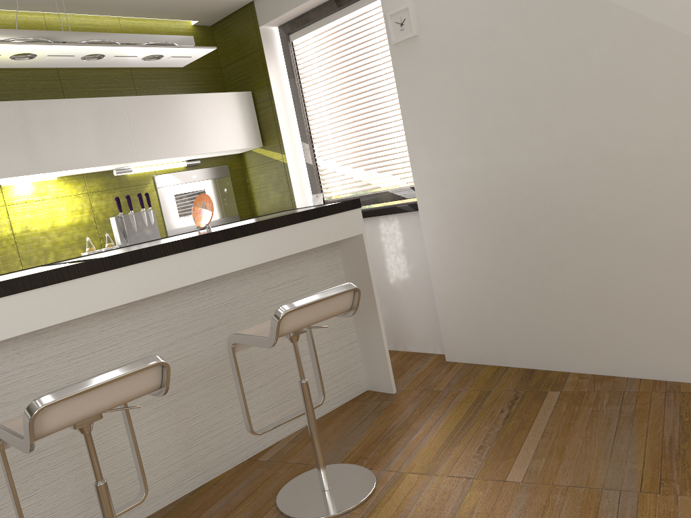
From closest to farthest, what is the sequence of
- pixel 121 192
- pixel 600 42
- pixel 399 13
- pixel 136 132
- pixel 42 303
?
1. pixel 42 303
2. pixel 600 42
3. pixel 399 13
4. pixel 136 132
5. pixel 121 192

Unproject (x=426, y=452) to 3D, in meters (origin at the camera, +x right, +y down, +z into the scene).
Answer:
(0.36, 0.86, 2.64)

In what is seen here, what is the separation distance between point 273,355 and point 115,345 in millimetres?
841

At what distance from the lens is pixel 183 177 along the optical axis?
4556 millimetres

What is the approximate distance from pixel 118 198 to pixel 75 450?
2092 mm

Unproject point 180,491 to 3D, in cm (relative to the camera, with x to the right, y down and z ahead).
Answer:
(-74, 104, 269)

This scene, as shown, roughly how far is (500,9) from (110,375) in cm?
255

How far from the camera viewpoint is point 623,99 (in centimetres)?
273

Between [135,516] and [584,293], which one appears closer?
[135,516]

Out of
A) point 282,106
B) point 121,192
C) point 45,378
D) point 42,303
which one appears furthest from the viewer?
point 282,106

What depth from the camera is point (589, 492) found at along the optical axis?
212 centimetres

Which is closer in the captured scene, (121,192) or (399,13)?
(399,13)

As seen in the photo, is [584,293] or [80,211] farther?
[80,211]

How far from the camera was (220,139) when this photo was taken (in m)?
4.44

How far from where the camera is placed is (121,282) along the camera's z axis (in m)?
2.33

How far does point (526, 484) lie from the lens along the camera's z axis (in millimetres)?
2242

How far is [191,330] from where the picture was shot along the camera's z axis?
277 cm

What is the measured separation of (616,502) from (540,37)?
6.93ft

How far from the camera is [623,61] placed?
8.85 ft

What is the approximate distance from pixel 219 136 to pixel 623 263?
290 cm

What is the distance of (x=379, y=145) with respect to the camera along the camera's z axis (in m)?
4.17

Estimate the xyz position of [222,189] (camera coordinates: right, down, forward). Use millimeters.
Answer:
(-988, -560, 4801)

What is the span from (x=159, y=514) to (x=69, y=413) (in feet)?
3.88
